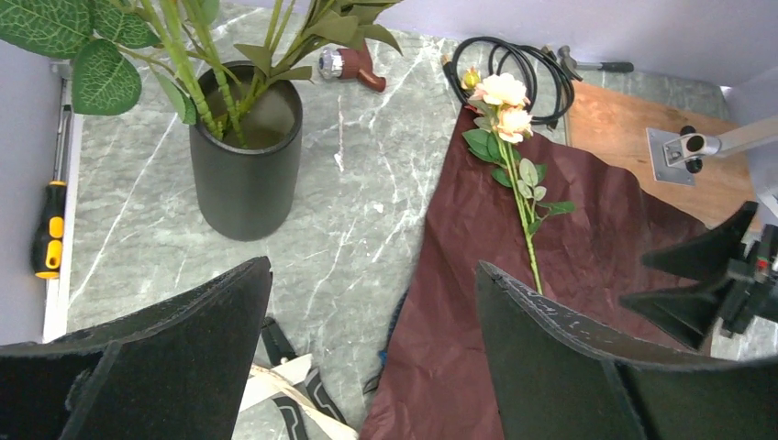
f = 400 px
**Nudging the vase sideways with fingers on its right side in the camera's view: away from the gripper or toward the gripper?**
away from the gripper

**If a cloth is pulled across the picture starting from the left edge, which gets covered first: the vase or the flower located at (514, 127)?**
the vase

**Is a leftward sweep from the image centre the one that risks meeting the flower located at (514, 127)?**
no

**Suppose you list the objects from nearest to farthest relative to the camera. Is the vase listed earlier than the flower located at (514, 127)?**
yes

